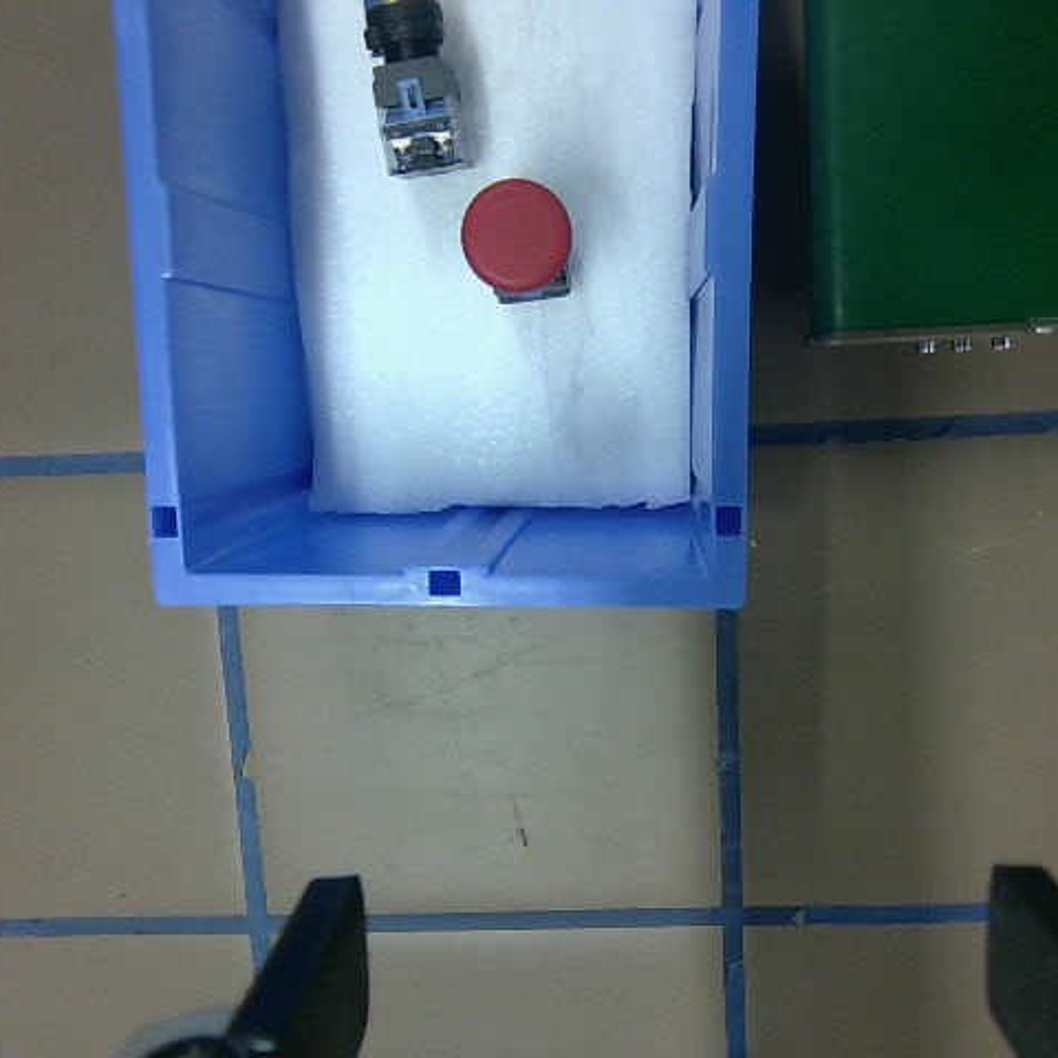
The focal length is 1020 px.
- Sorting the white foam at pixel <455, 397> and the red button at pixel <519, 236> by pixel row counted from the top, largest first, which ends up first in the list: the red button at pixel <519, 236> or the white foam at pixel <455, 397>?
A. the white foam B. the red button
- A.
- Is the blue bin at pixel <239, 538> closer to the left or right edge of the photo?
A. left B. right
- A.
